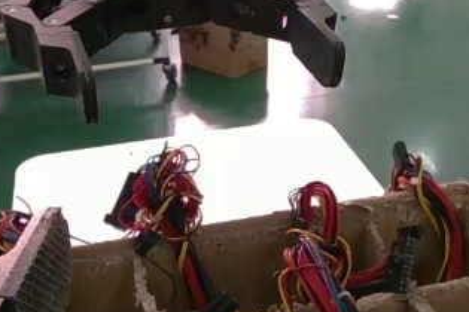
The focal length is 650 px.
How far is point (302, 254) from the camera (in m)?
0.446
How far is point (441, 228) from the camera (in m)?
0.525
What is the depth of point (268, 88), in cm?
328.4
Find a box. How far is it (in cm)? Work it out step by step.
Location: (225, 51)
Edge pixels: (181, 40), (266, 62)
Size in the image = sqrt((266 - 181)^2 + (62 - 40)^2) = 88 px
Actual size ≈ 47.3 cm
Depth = focal length * actual size / size in the image = 650 * 47.3 / 88 = 349.4 cm
